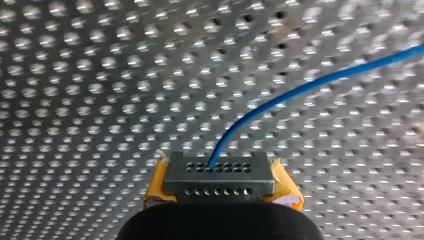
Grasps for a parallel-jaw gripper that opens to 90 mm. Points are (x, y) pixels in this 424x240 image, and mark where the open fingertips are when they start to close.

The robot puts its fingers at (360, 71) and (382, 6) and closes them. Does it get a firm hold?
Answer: No

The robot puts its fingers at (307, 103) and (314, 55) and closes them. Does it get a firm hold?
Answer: Yes

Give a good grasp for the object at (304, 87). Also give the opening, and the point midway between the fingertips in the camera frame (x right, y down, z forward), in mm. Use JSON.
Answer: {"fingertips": [[323, 95], [328, 55]], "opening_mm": 29, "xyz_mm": [72, -33, 195]}

